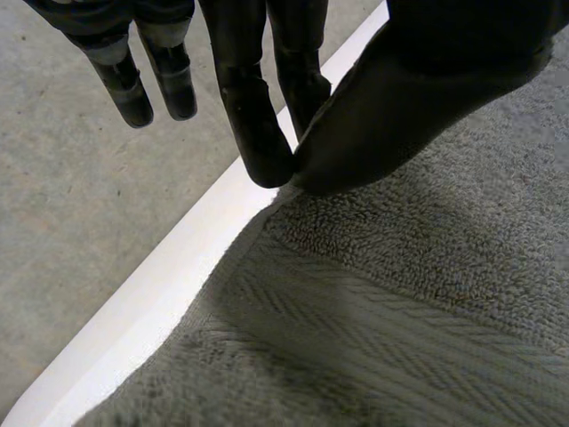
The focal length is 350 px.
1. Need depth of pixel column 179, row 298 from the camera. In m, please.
That's 0.380 metres.
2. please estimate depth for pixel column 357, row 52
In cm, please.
Looks like 60.4 centimetres.
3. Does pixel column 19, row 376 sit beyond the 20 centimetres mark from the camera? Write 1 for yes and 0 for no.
1
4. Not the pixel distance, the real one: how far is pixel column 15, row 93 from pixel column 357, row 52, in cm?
Estimated: 51.8 centimetres.
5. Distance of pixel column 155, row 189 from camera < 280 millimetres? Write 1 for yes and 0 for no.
0
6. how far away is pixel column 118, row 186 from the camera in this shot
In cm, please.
I'd say 53.5 centimetres.
